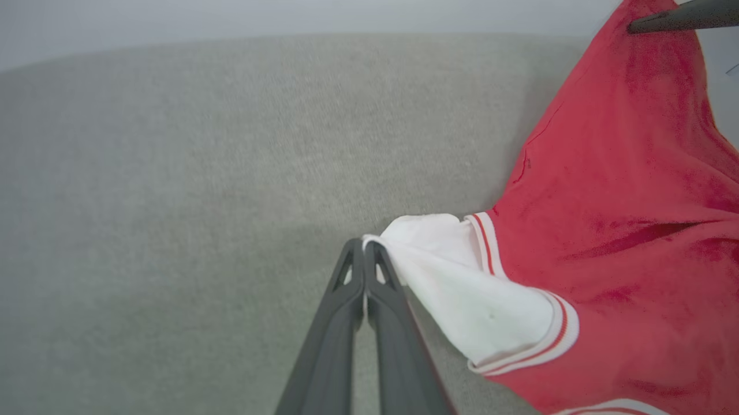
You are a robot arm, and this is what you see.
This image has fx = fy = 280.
Say the depth of pixel (515, 241).
a: 388mm
b: 224mm
b

Estimate the distance between the camera and pixel (252, 143).
a: 824mm
b: 224mm
c: 346mm
d: 534mm
b

Is pixel (252, 298) in front of pixel (440, 117), as seen from the camera?
a: Yes
b: No
a

what depth is pixel (654, 46) at
a: 521mm
b: 1057mm
c: 127mm
d: 257mm
d

Compute the depth of pixel (193, 281) in camera coordinates.
a: 179mm
b: 69mm
c: 111mm
a

camera to pixel (106, 373) distance pls
a: 290mm
b: 155mm
b

What is the distance between pixel (252, 298) and pixel (440, 117), measured point to point?
a: 142mm
b: 220mm
b

